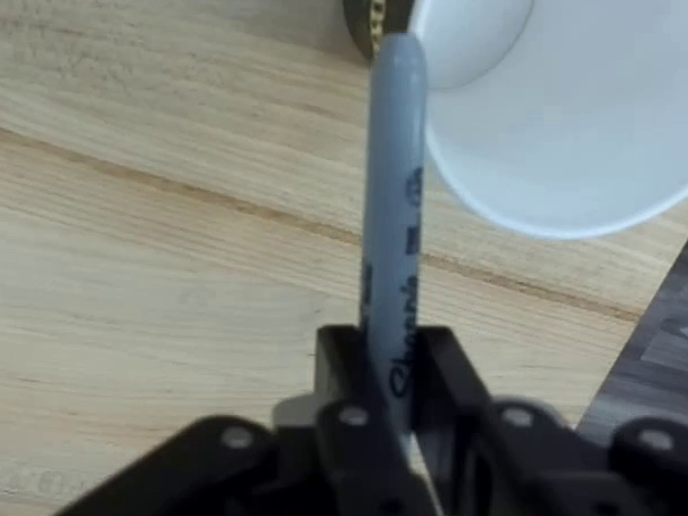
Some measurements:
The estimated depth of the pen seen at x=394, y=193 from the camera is 16cm.
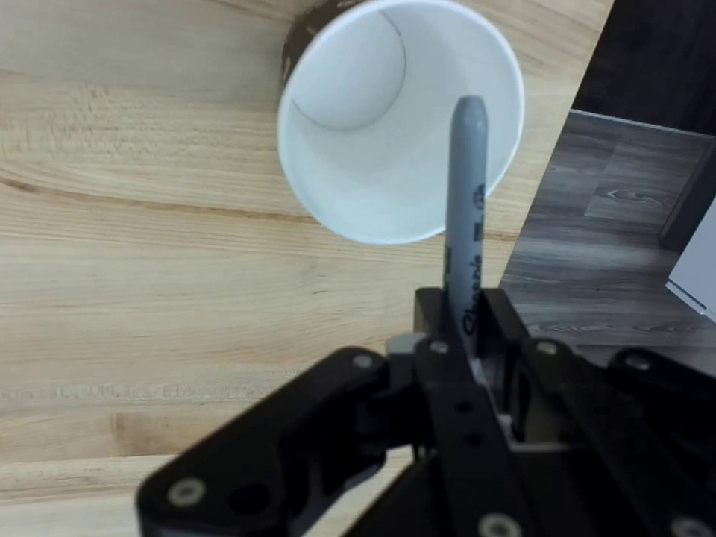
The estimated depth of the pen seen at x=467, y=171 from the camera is 15cm.
